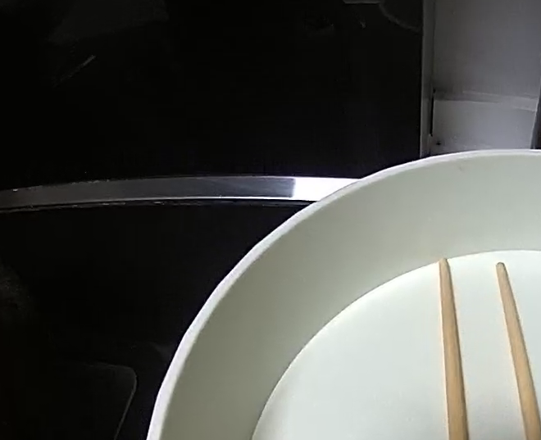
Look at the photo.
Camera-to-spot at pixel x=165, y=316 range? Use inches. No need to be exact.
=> Somewhere near 11 in.
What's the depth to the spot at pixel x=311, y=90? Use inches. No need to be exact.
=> It's about 12 in away.
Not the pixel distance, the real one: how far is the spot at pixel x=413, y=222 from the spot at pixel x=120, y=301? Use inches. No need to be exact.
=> Looks like 7 in.
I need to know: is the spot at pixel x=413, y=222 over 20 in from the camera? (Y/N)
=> N
